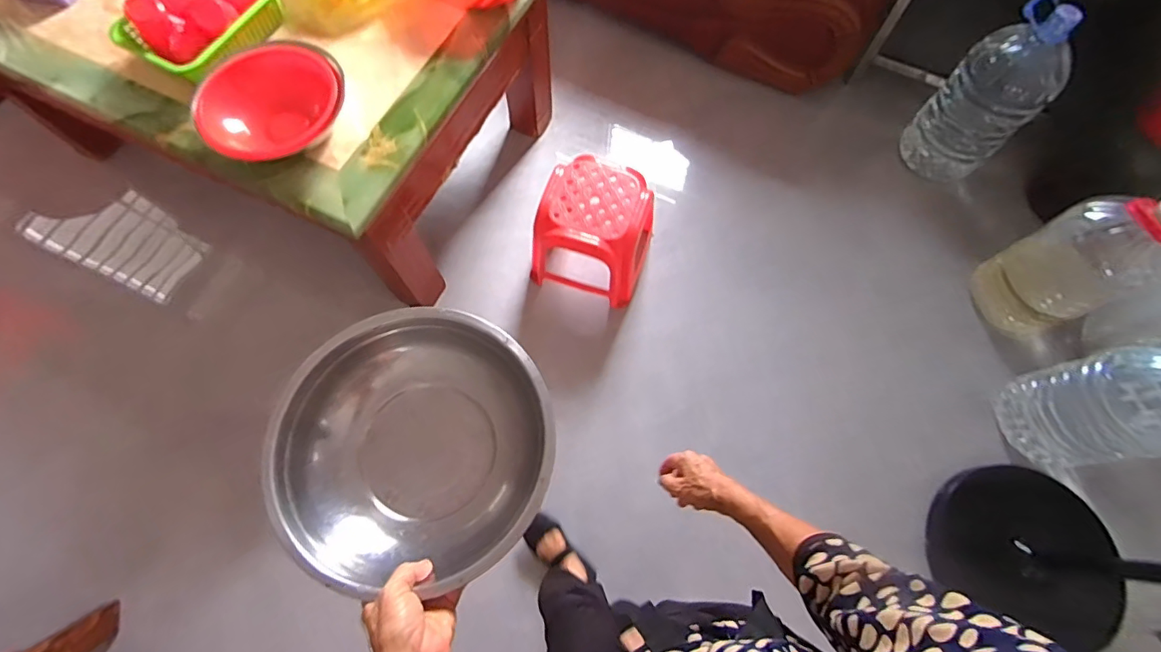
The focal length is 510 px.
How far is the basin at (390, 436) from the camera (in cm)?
51.1
